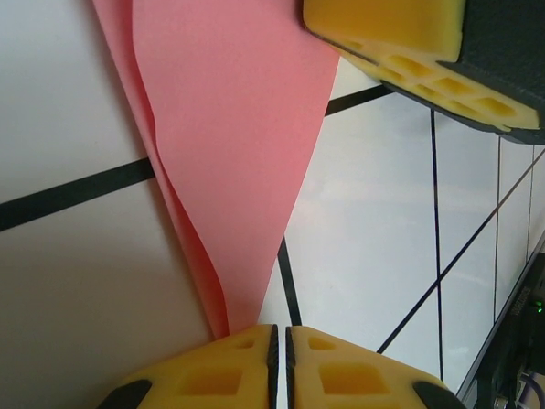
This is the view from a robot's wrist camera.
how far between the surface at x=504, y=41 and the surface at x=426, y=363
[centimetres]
16.7cm
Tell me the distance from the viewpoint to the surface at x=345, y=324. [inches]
4.9in
